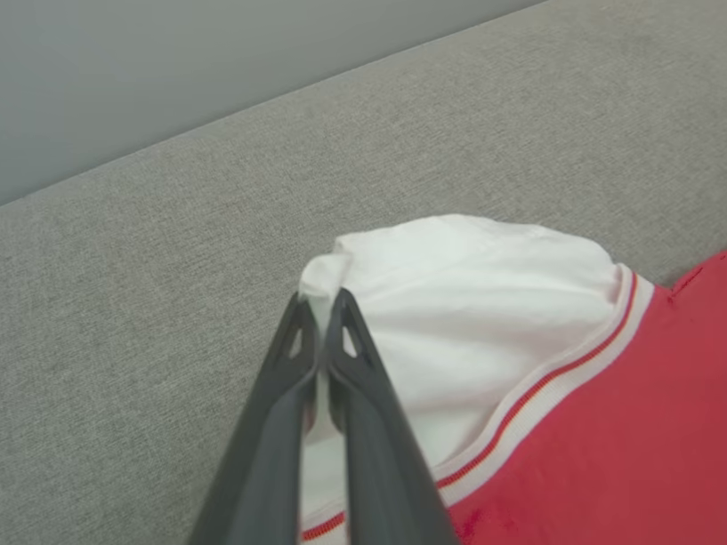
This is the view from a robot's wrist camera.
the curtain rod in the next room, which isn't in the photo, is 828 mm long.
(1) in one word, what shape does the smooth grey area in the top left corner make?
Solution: triangle
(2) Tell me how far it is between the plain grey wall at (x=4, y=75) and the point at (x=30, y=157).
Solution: ~3.7 in.
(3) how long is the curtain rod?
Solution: 828 mm
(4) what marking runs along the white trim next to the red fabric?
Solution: there's a thin red stripe running along it.
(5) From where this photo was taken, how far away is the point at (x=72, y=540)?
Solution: ~5.4 in.
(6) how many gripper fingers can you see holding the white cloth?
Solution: two fingers
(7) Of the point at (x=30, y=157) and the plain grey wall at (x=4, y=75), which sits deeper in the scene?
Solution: The point at (x=30, y=157).
